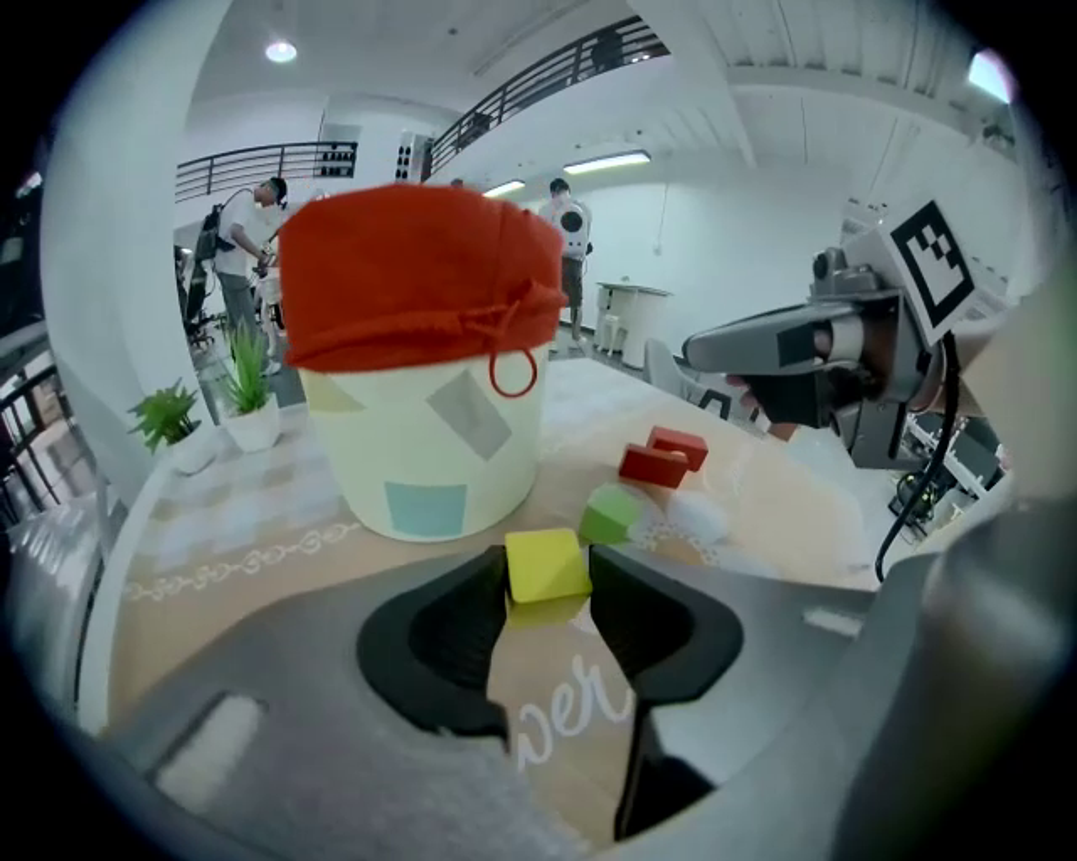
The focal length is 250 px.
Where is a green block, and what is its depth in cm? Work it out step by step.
Location: (611, 512)
Endpoints: (588, 508), (628, 527)
Size in the image = sqrt((628 - 588)^2 + (527 - 508)^2) = 44 px
True size ≈ 2.8 cm
Distance = focal length * true size / size in the image = 250 * 2.8 / 44 = 15.9 cm
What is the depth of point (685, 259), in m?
2.415
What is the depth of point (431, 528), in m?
0.147
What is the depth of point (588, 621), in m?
0.122
